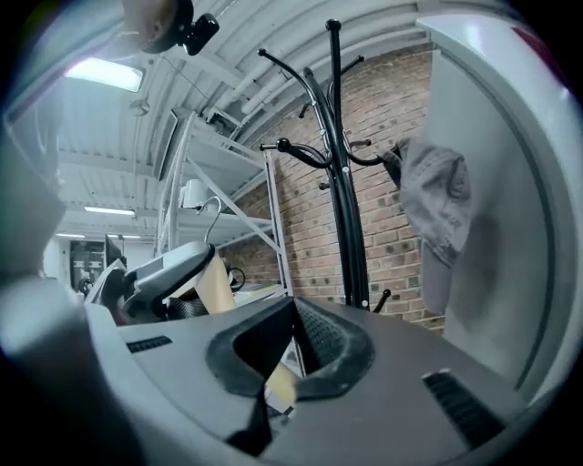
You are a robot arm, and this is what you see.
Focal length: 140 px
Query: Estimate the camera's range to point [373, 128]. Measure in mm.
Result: 627 mm
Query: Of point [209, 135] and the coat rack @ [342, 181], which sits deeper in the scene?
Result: point [209, 135]
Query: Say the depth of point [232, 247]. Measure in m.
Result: 1.388 m
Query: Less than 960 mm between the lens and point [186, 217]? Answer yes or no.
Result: yes
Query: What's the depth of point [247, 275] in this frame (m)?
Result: 1.229 m
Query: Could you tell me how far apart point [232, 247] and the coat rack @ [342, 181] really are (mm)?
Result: 1385 mm
